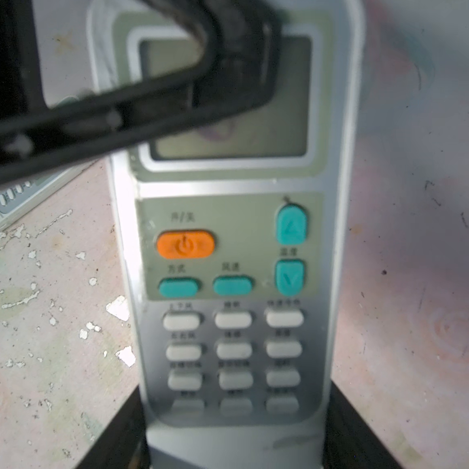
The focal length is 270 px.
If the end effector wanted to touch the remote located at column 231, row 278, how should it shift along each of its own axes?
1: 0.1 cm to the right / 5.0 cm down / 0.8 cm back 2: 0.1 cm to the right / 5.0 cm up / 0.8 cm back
2
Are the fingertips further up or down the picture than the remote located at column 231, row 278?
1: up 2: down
2
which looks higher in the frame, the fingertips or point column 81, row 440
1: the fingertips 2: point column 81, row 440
1
